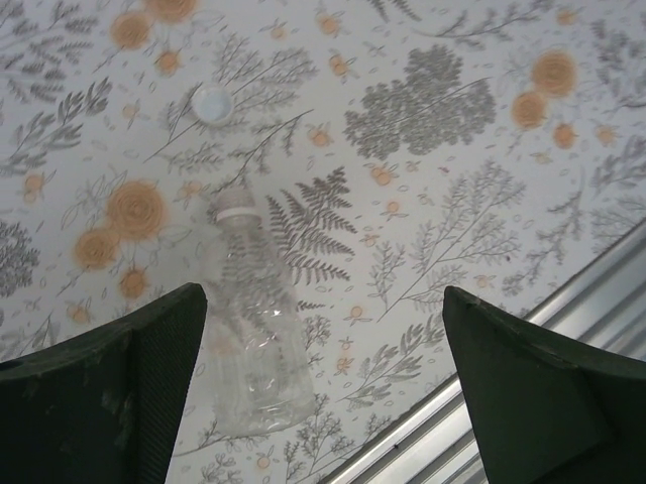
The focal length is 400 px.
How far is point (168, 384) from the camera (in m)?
0.116
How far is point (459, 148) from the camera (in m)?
0.328
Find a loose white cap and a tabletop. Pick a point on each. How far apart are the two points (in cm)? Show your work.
Loose white cap: at (212, 103), depth ≈ 31.1 cm
Tabletop: at (454, 182), depth ≈ 32.7 cm
Difference across the image ≈ 20.5 cm
Depth difference = 32.7 - 31.1 = 1.6 cm
Straight-line distance = √(difference across the image² + depth difference²) = √(20.5² + 1.6²) = 20.6 cm
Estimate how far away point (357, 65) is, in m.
0.323
